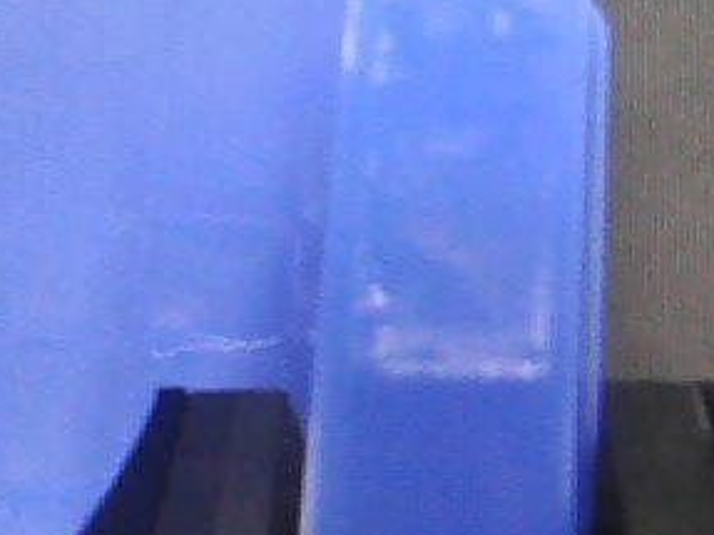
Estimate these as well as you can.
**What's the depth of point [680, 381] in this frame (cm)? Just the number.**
37.5

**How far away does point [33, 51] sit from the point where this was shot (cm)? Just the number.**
29.3

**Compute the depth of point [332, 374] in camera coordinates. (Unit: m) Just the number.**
0.096

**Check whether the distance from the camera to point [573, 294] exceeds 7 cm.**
yes

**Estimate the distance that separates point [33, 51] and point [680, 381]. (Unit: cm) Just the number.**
21.1

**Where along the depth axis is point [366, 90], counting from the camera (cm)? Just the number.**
9.9

